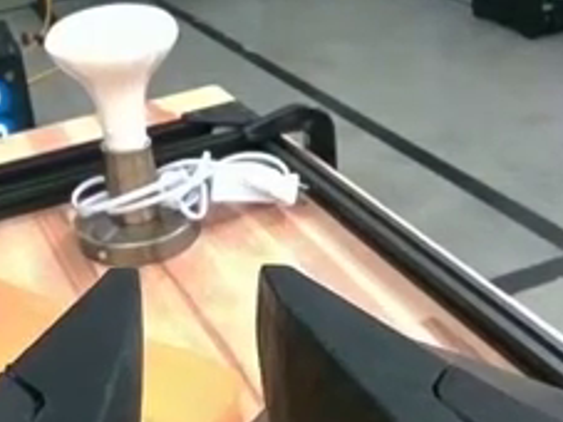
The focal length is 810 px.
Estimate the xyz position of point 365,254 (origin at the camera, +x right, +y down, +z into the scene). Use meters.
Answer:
(0.056, 0.030, 0.592)

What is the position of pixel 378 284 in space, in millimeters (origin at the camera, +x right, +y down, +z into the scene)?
(61, 48, 557)

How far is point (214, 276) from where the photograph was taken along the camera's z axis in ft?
1.881

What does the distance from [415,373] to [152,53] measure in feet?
1.610

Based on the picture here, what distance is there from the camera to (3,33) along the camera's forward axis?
226.7cm

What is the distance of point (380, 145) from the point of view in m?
2.644

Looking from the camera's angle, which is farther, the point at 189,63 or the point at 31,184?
the point at 189,63

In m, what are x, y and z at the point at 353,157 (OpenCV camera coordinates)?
(0.209, -0.167, 2.566)

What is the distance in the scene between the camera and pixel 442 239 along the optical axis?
2.146 m

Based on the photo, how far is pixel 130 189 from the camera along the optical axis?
59.7 centimetres

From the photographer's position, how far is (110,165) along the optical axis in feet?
1.938

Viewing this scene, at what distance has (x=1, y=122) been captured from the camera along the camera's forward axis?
7.046 feet

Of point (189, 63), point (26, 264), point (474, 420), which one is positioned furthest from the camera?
point (189, 63)

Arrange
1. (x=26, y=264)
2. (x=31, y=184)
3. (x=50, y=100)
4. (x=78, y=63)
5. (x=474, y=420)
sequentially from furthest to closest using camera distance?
1. (x=50, y=100)
2. (x=31, y=184)
3. (x=26, y=264)
4. (x=78, y=63)
5. (x=474, y=420)

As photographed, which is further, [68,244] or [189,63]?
[189,63]

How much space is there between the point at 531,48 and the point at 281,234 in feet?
9.512

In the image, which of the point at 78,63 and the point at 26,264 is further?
the point at 26,264

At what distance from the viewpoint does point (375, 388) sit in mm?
74

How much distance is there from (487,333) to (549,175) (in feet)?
6.580

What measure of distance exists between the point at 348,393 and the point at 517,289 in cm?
194.4

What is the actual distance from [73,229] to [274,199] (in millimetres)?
162

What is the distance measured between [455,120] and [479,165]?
12.40 inches

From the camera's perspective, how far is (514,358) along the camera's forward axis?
48.8 cm
